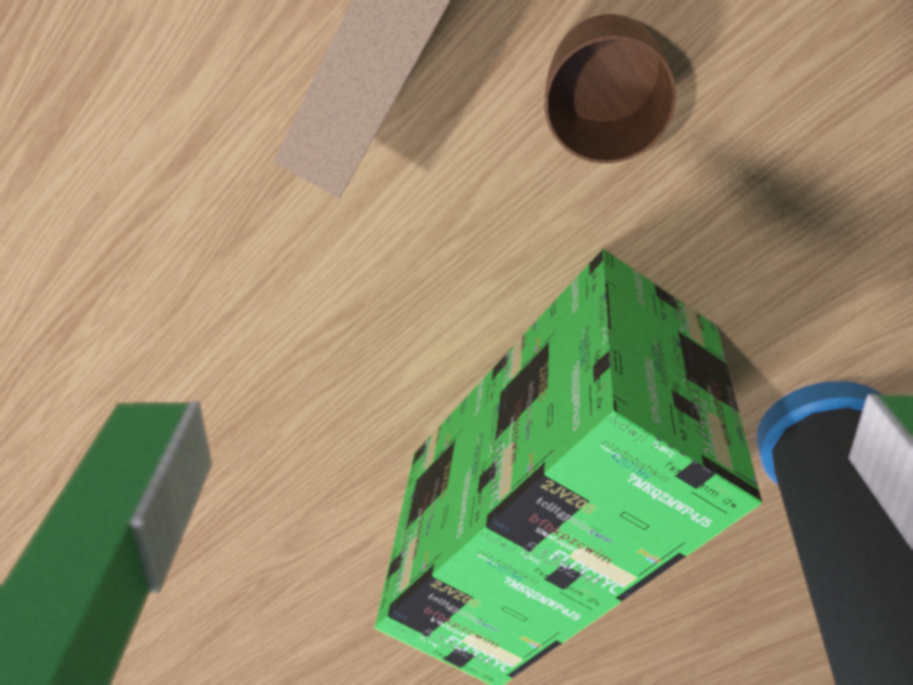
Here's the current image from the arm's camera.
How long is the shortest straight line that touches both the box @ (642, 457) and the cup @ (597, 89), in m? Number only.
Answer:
0.08
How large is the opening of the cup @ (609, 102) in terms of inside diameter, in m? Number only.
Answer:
0.06
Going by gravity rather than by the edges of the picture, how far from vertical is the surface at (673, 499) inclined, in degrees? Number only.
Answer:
90
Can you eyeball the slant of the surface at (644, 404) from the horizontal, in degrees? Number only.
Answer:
90
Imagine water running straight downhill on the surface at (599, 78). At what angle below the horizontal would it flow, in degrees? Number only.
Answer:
0
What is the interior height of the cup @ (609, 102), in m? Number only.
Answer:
0.05
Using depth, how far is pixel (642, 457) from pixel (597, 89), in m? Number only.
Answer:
0.19
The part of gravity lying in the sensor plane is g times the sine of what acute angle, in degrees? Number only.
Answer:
37
